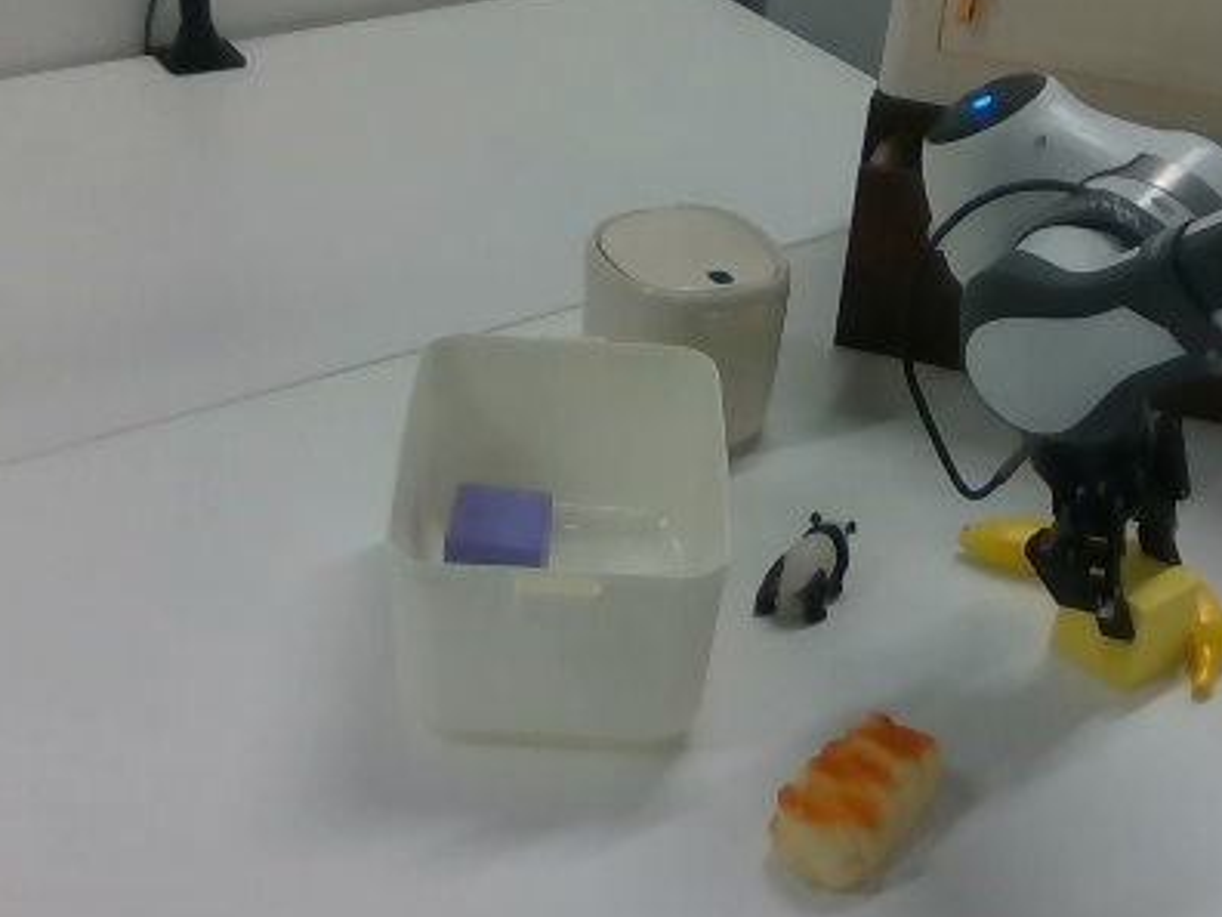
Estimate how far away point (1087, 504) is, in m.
1.08
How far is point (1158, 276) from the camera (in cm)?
80.9
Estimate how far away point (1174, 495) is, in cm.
114.8
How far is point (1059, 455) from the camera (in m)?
1.06
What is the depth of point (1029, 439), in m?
1.07
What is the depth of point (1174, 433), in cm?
113.0
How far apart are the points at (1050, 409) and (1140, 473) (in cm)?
23.6
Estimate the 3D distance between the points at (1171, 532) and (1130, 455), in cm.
11.1
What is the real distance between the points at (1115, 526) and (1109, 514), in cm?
0.8
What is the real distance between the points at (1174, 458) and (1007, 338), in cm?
30.2
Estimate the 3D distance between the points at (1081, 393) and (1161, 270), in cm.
8.2
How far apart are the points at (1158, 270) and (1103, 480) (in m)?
0.27
